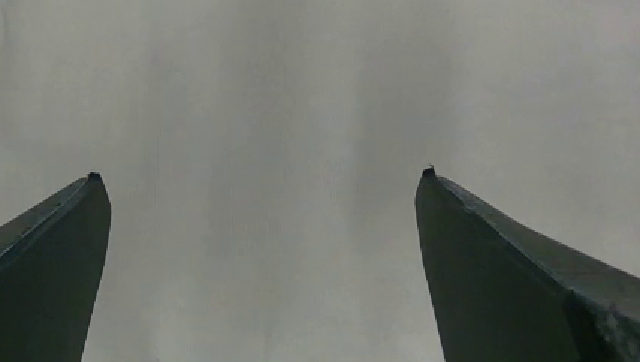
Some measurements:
sensor-to-spot at pixel [560, 87] distance (metres):
0.294
depth at the spot at pixel [540, 142] (metres):
0.294
depth reading for the spot at pixel [259, 142] (metres):
0.291
distance between the spot at pixel [560, 87] and the spot at pixel [259, 142] (metres):
0.136
the spot at pixel [380, 84] z distance from camera (metres):
0.293
estimated 3D distance, the spot at pixel [612, 29] to the spot at pixel [461, 29] (metres):
0.067
